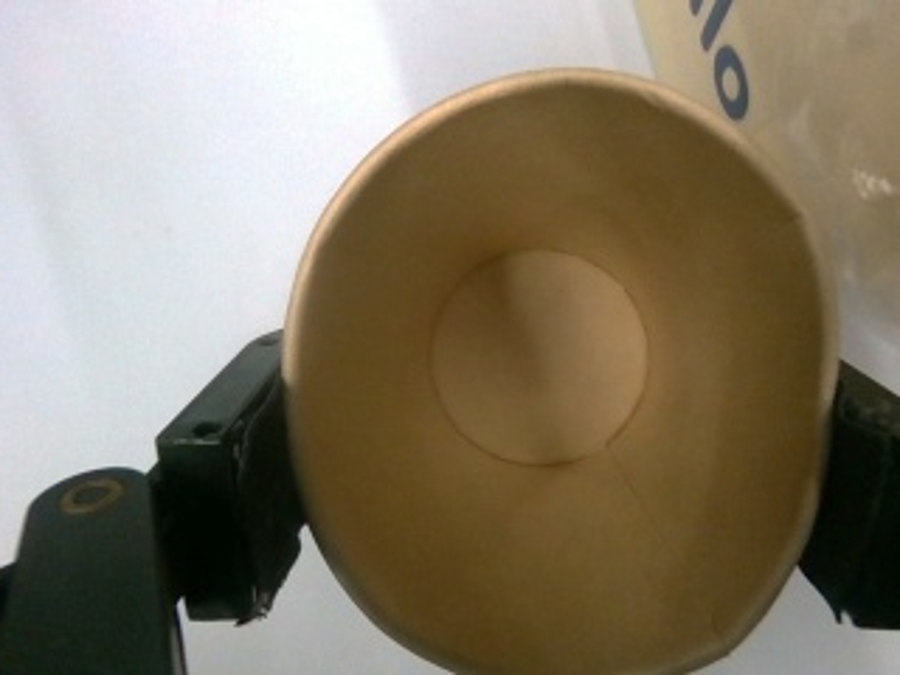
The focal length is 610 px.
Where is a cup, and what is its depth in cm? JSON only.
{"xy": [561, 367], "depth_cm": 15.1}
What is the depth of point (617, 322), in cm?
14.7
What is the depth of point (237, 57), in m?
0.180
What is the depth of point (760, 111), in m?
0.115
